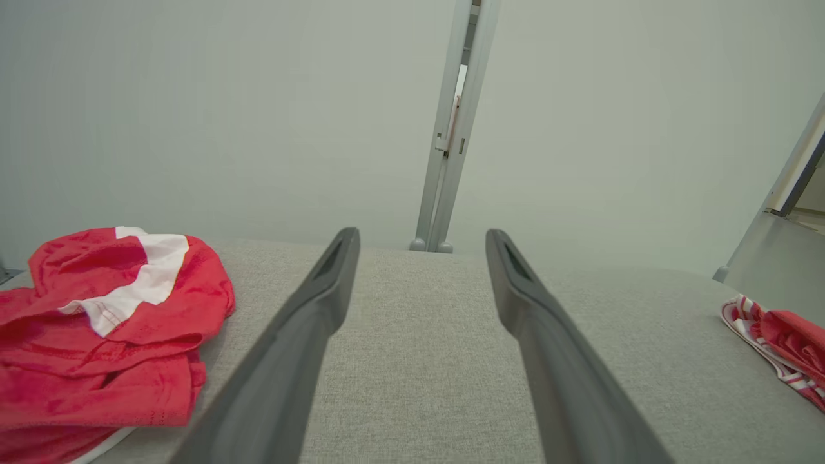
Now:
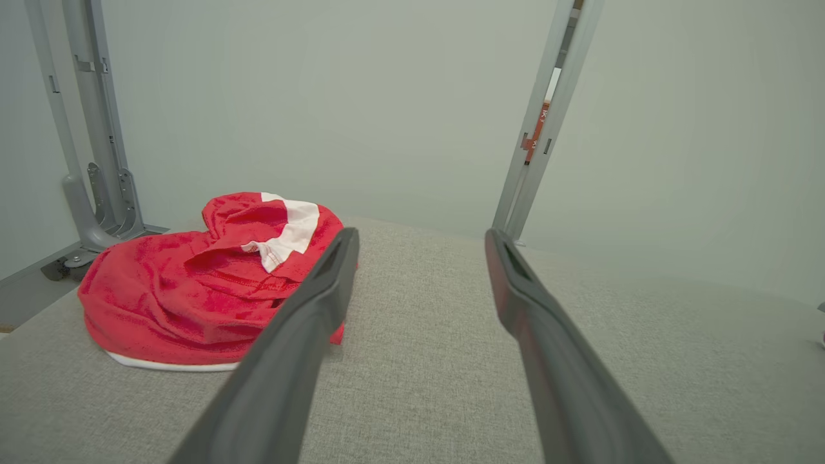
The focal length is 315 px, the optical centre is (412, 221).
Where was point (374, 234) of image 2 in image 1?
[266, 261]
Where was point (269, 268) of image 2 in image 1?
[104, 331]
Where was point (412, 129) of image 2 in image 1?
[319, 135]
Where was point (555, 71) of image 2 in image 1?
[462, 68]
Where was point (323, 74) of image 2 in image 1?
[209, 78]
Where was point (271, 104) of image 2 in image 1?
[150, 114]
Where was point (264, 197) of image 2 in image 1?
[119, 233]
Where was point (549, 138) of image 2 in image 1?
[462, 137]
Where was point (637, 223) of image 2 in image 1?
[553, 215]
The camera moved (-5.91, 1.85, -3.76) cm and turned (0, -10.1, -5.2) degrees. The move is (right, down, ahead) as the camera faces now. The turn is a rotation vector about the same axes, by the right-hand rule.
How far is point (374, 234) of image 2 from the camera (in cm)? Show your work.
Match in image 1: (266, 261)
Lens distortion: small
Without the rotation = (266, 261) rotated by (0, 10.1, 5.2) degrees = (326, 248)
Shift in x = 326 - 374 = -48 px
Pixels from centre = 326 - 412 = -86 px
Depth = (focal length · move right - pixels from centre · move ahead) / shift = (315 · (-5.91) - (-86) · (-3.76)) / (-48) = (-1861.65 - 323.36) / (-48) = -2185.01 / (-48) = 45.5 cm
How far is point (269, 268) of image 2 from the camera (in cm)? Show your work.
Match in image 1: (104, 331)
Lens distortion: too large to triangulate
Estimated depth ≈ 30.0 cm
